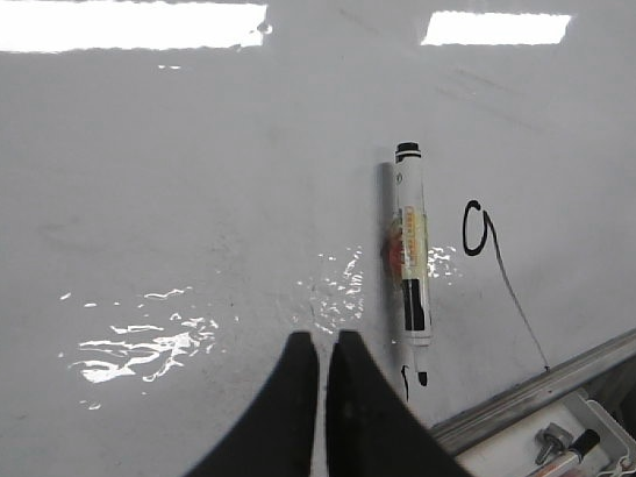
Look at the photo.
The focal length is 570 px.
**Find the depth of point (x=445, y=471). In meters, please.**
Roughly 0.071 m

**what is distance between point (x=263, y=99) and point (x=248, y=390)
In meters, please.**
Roughly 0.148 m

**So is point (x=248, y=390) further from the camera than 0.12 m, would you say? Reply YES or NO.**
YES

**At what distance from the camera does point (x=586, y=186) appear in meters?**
Roughly 0.449 m

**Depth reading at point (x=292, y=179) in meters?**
Roughly 0.306 m

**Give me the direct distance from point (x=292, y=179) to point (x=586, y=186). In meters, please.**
Roughly 0.266 m

